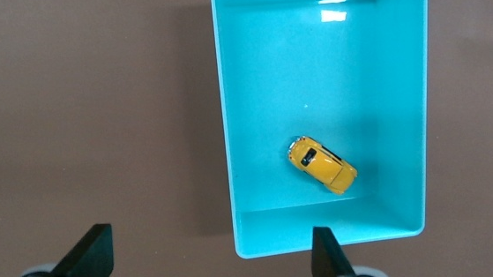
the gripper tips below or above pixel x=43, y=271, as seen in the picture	above
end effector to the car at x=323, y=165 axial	12 inches
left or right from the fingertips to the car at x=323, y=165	right
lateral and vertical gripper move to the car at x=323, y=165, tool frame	5 inches right and 2 inches down
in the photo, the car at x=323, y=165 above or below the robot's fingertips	above
